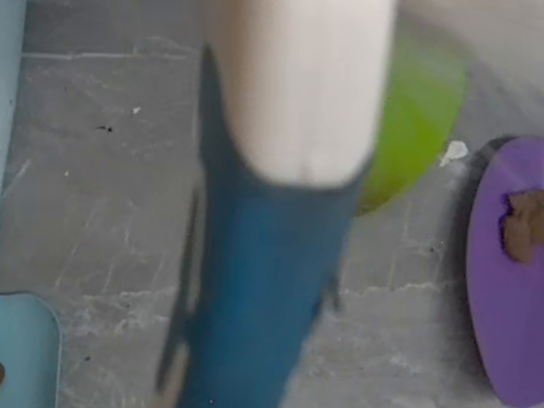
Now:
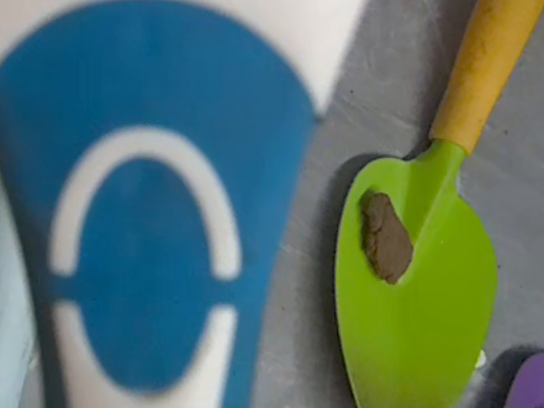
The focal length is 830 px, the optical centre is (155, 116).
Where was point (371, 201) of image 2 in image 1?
hidden
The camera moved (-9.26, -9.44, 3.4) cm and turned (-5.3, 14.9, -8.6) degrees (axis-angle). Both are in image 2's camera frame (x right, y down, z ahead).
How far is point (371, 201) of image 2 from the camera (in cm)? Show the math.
Same point in image 1: hidden, so can't triangulate
Estimated depth ≈ 30.2 cm
